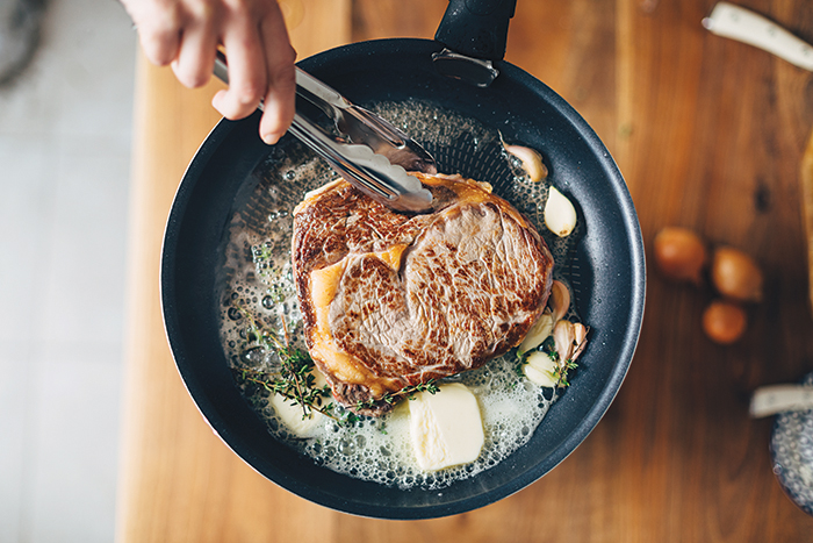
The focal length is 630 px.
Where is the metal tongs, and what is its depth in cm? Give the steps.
Pixel: (358, 144)
Opposite edges: (218, 51), (430, 198)
Size in pixels = √((430 - 218)² + (198 - 51)²) = 258 px
Actual size ≈ 14.2 cm
Distance = focal length × actual size / size in pixels = 630 × 14.2 / 258 = 34.7 cm
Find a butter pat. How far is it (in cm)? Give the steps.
Pixel: (445, 427)
Opposite edges: (441, 469), (450, 384)
Size in pixels = √((450 - 441)² + (469 - 384)²) = 85 px
Actual size ≈ 5.1 cm
Distance = focal length × actual size / size in pixels = 630 × 5.1 / 85 = 37.8 cm
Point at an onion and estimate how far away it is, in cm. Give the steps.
Pixel: (681, 255)
Opposite edges: (662, 229), (700, 283)
Size in pixels = √((700 - 662)² + (283 - 229)²) = 66 px
Actual size ≈ 4.4 cm
Distance = focal length × actual size / size in pixels = 630 × 4.4 / 66 = 42.0 cm
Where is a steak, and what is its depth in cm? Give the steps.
Pixel: (412, 285)
Opposite edges: (301, 311), (552, 257)
Size in pixels = √((552 - 301)² + (311 - 257)²) = 257 px
Actual size ≈ 14.8 cm
Distance = focal length × actual size / size in pixels = 630 × 14.8 / 257 = 36.3 cm
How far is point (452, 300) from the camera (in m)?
0.362
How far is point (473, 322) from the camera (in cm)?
36.2
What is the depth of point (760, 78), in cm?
44.1
